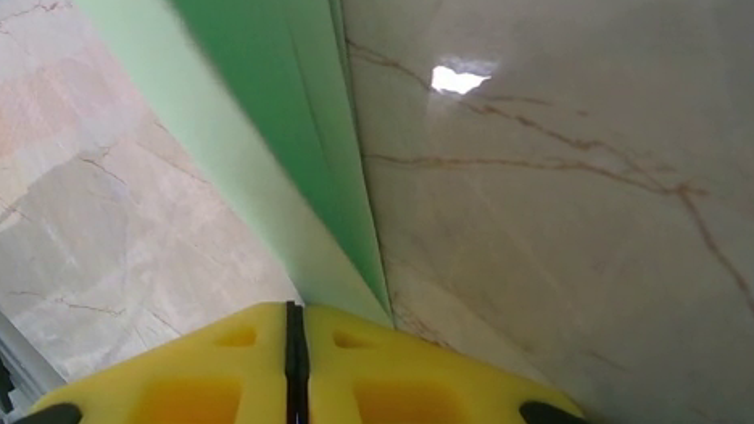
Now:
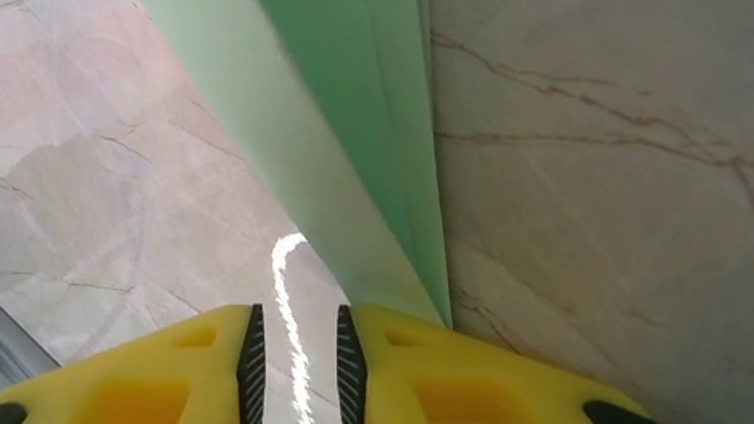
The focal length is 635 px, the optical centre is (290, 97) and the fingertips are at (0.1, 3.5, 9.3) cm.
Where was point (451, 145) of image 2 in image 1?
[394, 168]
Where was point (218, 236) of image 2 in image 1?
[192, 260]
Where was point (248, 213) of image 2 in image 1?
[217, 238]
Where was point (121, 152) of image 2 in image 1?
[100, 174]
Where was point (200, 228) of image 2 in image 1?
[176, 252]
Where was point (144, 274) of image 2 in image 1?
[131, 297]
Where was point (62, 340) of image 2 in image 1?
[68, 361]
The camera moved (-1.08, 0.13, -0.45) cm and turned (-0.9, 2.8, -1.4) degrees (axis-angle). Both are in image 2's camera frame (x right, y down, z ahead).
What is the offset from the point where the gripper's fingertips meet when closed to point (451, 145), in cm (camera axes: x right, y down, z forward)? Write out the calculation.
Same point in image 1: (394, 168)
Lens distortion: small
Without the rotation = (394, 168) rotated by (0.9, -2.8, 1.4) degrees = (361, 160)
Shift in x = 361 - 451 = -90 px
Pixels from centre = 361 - 290 = 71 px
Depth = (focal length * move right - pixels from centre * move ahead) / shift = (635 * (-1.08) - 71 * (-0.45)) / (-90) = (-685.8 - (-31.95)) / (-90) = -653.85 / (-90) = 7.3 cm
Right of the camera = (x - centre x) * depth / focal length = (451 - 290) * 7.3 / 635 = 1.9 cm
Down from the camera = (y - centre y) * depth / focal length = (145 - 97) * 7.3 / 635 = 0.6 cm
Offset = (right, down, depth) - fingertips = (1.9, 0.6, 7.3) - (0.1, 3.5, 9.3) = (1.8, -2.9, -2.0) cm
Between the fingers? no
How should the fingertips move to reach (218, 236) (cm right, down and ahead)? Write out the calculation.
Same point in image 1: (192, 260)
Lens distortion: small
Without the rotation = (192, 260) rotated by (0.9, -2.8, 1.4) degrees = (157, 248)
Shift in x = 157 - 218 = -61 px
Pixels from centre = 157 - 290 = -133 px
Depth = (focal length * move right - pixels from centre * move ahead) / shift = (635 * (-1.08) - (-133) * (-0.45)) / (-61) = (-685.8 - 59.85) / (-61) = -745.65 / (-61) = 12.2 cm
Right of the camera = (x - centre x) * depth / focal length = (218 - 290) * 12.2 / 635 = -1.4 cm
Down from the camera = (y - centre y) * depth / focal length = (236 - 97) * 12.2 / 635 = 2.7 cm
Offset = (right, down, depth) - fingertips = (-1.4, 2.7, 12.2) - (0.1, 3.5, 9.3) = (-1.5, -0.8, 2.9) cm
Between the fingers? no
